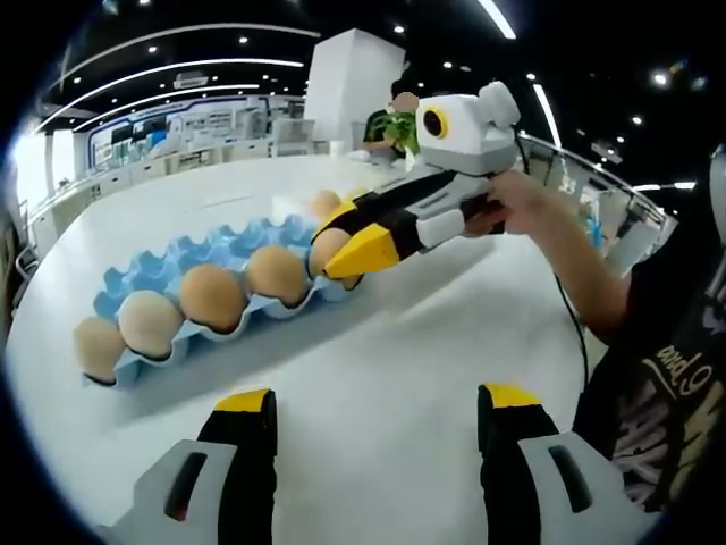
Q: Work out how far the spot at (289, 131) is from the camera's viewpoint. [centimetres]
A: 236 centimetres
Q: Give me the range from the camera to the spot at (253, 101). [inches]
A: 165 inches
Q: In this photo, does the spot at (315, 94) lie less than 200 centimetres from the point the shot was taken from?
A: no
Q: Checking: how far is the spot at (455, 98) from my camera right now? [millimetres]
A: 129 millimetres
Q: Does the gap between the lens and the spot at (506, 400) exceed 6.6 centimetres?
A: yes
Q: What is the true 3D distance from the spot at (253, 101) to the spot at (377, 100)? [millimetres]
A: 3756 millimetres
